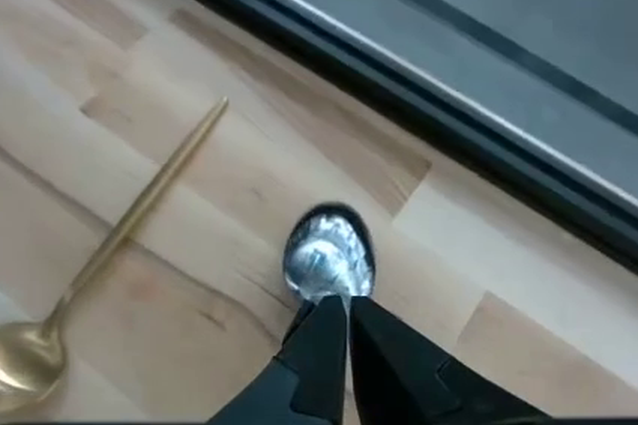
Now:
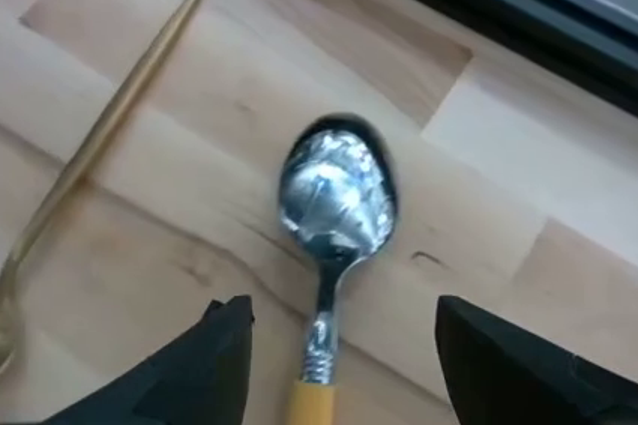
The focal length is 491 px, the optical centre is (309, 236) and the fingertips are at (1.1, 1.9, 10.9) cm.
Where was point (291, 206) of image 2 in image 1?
[294, 271]
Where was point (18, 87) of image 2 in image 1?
[76, 162]
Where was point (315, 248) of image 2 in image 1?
[312, 304]
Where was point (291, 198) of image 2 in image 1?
[294, 265]
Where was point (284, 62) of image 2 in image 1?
[289, 159]
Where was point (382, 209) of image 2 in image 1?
[365, 277]
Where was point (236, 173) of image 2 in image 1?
[248, 242]
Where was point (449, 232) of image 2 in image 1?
[413, 298]
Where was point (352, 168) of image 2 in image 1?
[341, 245]
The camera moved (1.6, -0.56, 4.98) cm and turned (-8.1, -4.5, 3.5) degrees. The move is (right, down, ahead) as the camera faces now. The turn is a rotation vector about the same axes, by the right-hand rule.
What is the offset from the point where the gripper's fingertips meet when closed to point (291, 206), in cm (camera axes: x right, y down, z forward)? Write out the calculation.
In image 1: (294, 271)
Lens distortion: small
Corrected for the turn = (294, 271) rotated by (8.1, 4.5, -3.5) degrees = (333, 201)
Shift in x = 333 - 291 = 42 px
Pixels from centre = 333 - 309 = 24 px
Depth = (focal length × move right - pixels from centre × move ahead) / shift = (491 × 1.6 - 24 × 4.98) / 42 = (785.6 - 119.52) / 42 = 666.08 / 42 = 15.9 cm
Right of the camera = (x - centre x) × depth / focal length = (291 - 309) × 15.9 / 491 = -0.6 cm
Down from the camera = (y - centre y) × depth / focal length = (206 - 236) × 15.9 / 491 = -1.0 cm
Offset = (right, down, depth) - fingertips = (-0.6, -1.0, 15.9) - (1.1, 1.9, 10.9) = (-1.7, -2.9, 5.0) cm
If I closed now, would that point be between the fingertips? no
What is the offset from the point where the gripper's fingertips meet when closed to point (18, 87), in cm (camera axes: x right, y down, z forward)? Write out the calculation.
In image 1: (76, 162)
Lens distortion: small
Corrected for the turn = (76, 162) rotated by (8.1, 4.5, -3.5) degrees = (110, 106)
Shift in x = 110 - 18 = 92 px
Pixels from centre = 110 - 309 = -199 px
Depth = (focal length × move right - pixels from centre × move ahead) / shift = (491 × 1.6 - (-199) × 4.98) / 92 = (785.6 - (-991.02)) / 92 = 1776.62 / 92 = 19.3 cm
Right of the camera ≈ -11.6 cm
Down from the camera ≈ -5.9 cm
Offset = (right, down, depth) - fingertips = (-11.6, -5.9, 19.3) - (1.1, 1.9, 10.9) = (-12.7, -7.8, 8.4) cm
If I closed now, would that point be between the fingertips? no
